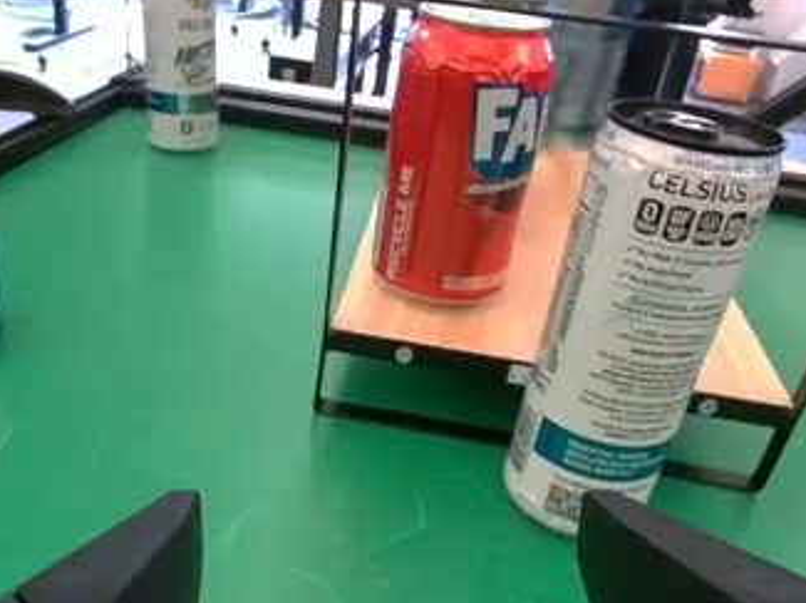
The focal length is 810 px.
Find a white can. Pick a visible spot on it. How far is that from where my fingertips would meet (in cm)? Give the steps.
Where the fingertips would meet: pixel (391, 528), depth ≈ 11.0 cm
White can: pixel (636, 306), depth ≈ 25.8 cm
Forward = object depth − fingertip depth = 25.8 − 11.0 = 14.8 cm
Right of the fingertips ≈ 9.3 cm
Down from the fingertips ≈ -4.5 cm
Straight-line distance = √(forward² + right² + down²) = √(14.8² + 9.3² + (-4.5)²) = 18.0 cm
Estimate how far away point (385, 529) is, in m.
0.311
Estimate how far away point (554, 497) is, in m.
0.307
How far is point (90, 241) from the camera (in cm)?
49.8
